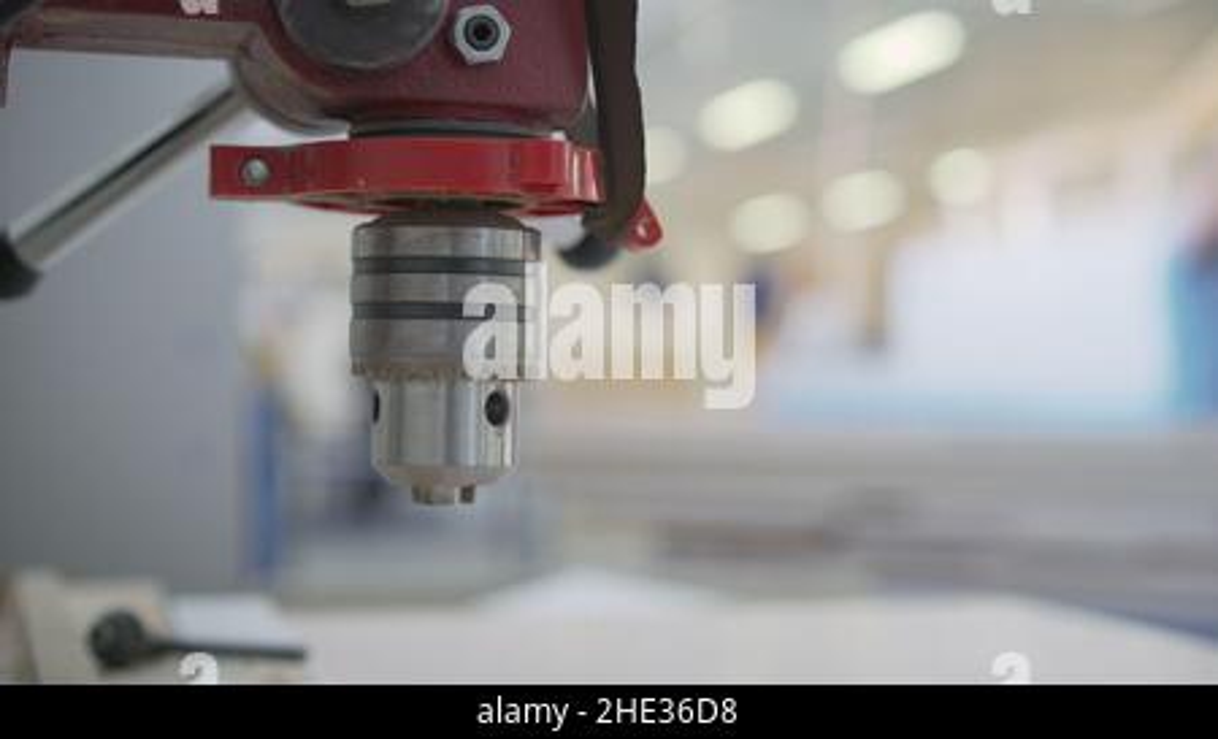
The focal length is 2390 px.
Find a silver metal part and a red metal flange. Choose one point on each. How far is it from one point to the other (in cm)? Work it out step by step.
Silver metal part: pixel (431, 347), depth ≈ 68.3 cm
Red metal flange: pixel (423, 174), depth ≈ 68.5 cm
Gap across the image ≈ 5.0 cm
Depth gap = 68.5 - 68.3 = 0.2 cm
Total distance = sqrt(gap across the image^2 + depth gap^2) = sqrt(5.0^2 + 0.2^2) = 5.0 cm
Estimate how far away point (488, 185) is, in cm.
68.6
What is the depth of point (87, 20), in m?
0.686
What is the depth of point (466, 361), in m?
0.687
